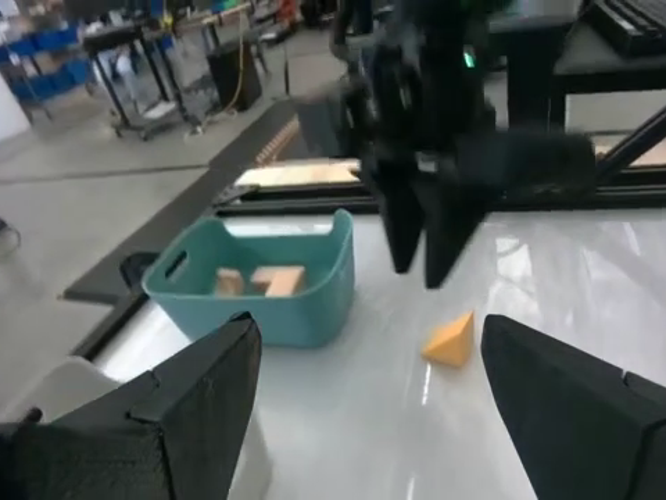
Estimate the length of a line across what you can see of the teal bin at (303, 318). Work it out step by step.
True span ≈ 22.1 cm
Opposite edges: (143, 284), (354, 278)
Span in pixels = √((354 - 143)² + (284 - 278)²) = 211 px
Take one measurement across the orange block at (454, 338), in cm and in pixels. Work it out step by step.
True span ≈ 3.6 cm
Opposite edges: (431, 337), (471, 340)
Span in pixels = √((471 - 431)² + (340 - 337)²) = 40 px
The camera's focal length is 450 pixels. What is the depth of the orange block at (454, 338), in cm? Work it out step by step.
Distance = focal length × true span / span in pixels = 450 × 3.6 / 40 = 40.5 cm
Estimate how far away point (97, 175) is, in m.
4.011
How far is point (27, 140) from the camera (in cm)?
543.5
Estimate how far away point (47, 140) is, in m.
5.301
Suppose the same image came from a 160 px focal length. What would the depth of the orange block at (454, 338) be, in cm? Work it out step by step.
Distance = focal length × true span / span in pixels = 160 × 3.6 / 40 = 14.4 cm
